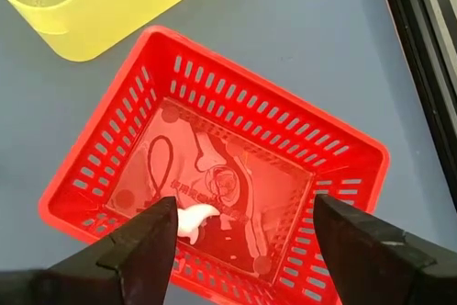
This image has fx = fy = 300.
Q: how much sideways and how much vertical for the gripper to target the red bin at (355,144)
A: Right: 69 millimeters / up: 6 millimeters
Q: I need the approach-axis distance from the fingertips to the red bin at (355,144).
A: 68 millimeters
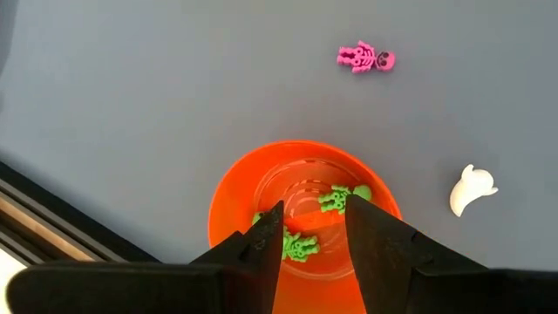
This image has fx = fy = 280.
Q: I need the approach-axis distance from the fingertips to the orange bowl at (228,196).
A: 68 millimeters
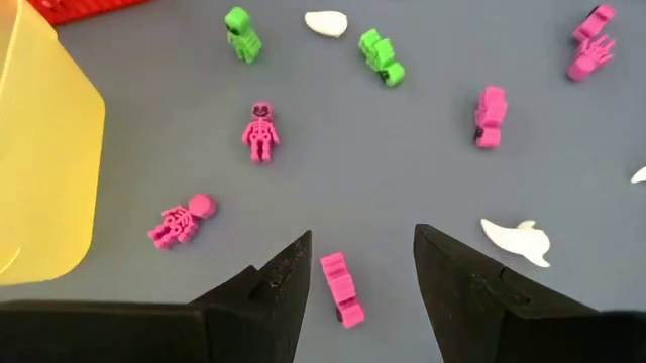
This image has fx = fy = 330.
Q: I need the approach-axis distance from the fingertips to the yellow bin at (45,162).
A: 37 millimeters
